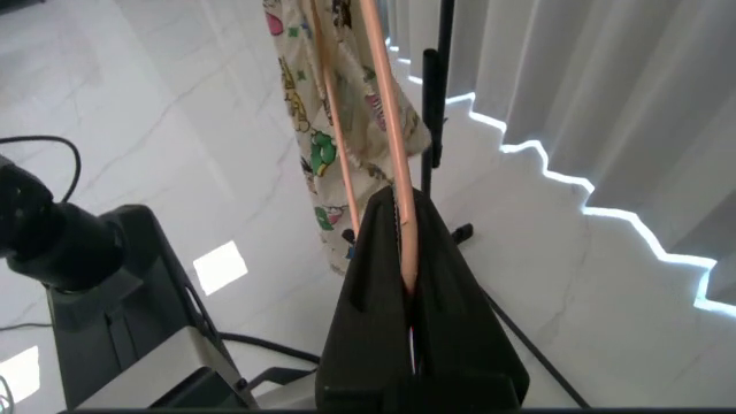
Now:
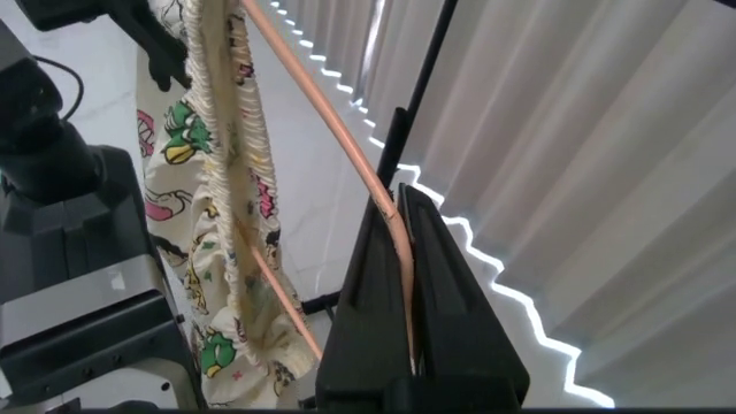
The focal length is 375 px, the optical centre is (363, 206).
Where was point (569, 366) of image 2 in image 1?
[703, 279]
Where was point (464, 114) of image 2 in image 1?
[508, 21]
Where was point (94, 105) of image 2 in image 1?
[139, 133]
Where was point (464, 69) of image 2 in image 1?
out of view
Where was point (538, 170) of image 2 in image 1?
[618, 64]
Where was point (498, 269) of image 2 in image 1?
[588, 190]
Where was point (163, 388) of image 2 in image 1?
out of view
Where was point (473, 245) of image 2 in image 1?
[550, 168]
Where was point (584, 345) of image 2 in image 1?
[719, 256]
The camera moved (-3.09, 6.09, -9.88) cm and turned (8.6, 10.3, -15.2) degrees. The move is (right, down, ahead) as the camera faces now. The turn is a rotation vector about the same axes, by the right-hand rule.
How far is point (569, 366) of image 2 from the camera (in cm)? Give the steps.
In image 1: (703, 279)
Lens distortion: too large to triangulate
Depth ≈ 121.9 cm
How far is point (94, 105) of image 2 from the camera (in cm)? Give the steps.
In image 1: (139, 133)
Lens distortion: small
Corrected for the turn = (139, 133) rotated by (-8.6, -10.3, 15.2) degrees = (69, 113)
Parallax in x = 69 - 94 = -25 px
Pixels from centre = 69 - 363 = -294 px
Depth = (focal length · move right - pixels from centre · move ahead) / parallax = (375 · (-3.09) - (-294) · (-9.88)) / (-25) = (-1158.75 - 2904.72) / (-25) = -4063.47 / (-25) = 162.5 cm
